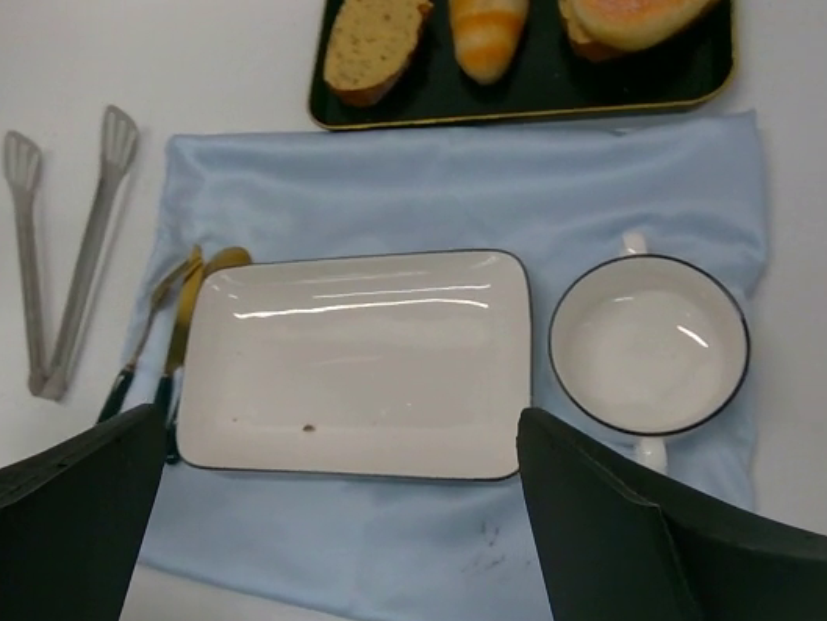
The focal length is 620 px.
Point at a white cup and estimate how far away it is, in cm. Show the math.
Location: (649, 344)
Opposite edges: (581, 276), (717, 412)
Size in the image = √((717 − 581)² + (412 − 276)²) = 192 px
Actual size ≈ 10.6 cm
Distance from the camera = focal length × actual size / size in the image = 620 × 10.6 / 192 = 34.2 cm
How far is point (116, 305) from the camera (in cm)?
53.2
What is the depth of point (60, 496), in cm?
10.0
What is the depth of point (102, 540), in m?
0.12
